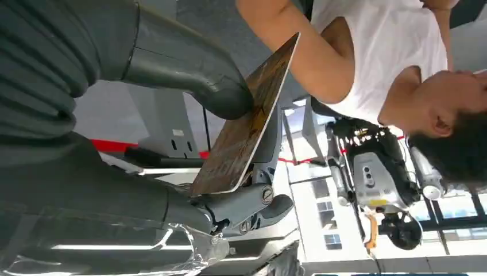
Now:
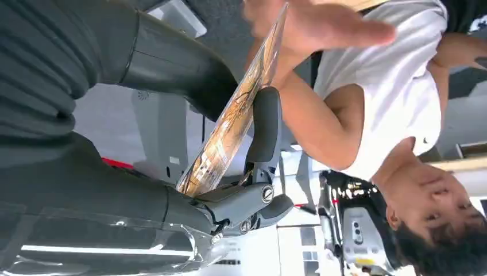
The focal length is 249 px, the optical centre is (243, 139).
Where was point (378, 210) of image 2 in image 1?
[387, 153]
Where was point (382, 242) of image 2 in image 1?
[394, 182]
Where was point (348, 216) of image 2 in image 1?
[358, 162]
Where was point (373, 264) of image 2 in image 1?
[386, 203]
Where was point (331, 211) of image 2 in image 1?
[341, 160]
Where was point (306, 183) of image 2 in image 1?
[313, 138]
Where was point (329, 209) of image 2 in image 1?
[338, 159]
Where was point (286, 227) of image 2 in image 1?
[299, 182]
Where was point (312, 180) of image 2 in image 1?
[318, 134]
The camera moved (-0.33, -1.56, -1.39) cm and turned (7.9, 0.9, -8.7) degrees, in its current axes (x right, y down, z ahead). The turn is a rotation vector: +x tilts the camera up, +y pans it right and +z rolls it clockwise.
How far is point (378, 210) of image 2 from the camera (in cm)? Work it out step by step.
In image 1: (387, 153)
Lens distortion: small
Corrected for the turn = (387, 153) rotated by (-7.9, -0.9, 8.7) degrees = (379, 209)
Shift in x = 379 - 378 = 1 px, too small to triangulate
Depth ≈ 140.6 cm
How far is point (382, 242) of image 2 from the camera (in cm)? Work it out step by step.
In image 1: (394, 182)
Lens distortion: small
Corrected for the turn = (394, 182) rotated by (-7.9, -0.9, 8.7) degrees = (384, 241)
Shift in x = 384 - 382 = 2 px, too small to triangulate
Depth ≈ 131.2 cm
